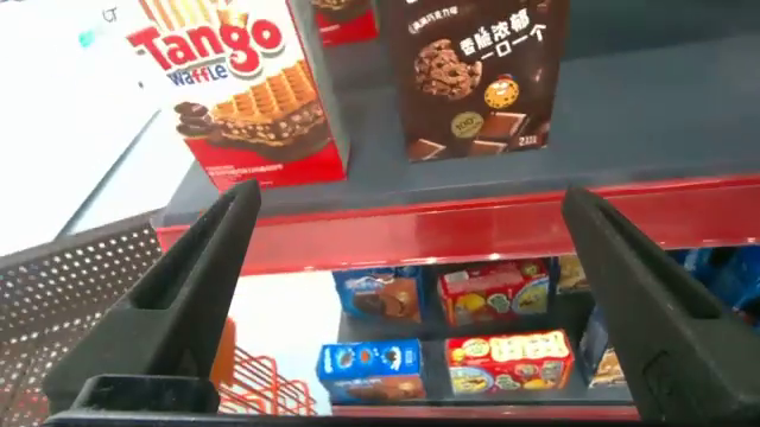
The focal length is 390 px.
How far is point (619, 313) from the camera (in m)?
0.10
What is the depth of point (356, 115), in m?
0.31
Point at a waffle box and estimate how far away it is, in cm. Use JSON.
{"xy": [476, 49], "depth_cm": 20.0}
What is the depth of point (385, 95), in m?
0.32
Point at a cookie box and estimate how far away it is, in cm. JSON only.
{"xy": [496, 362], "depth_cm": 47.6}
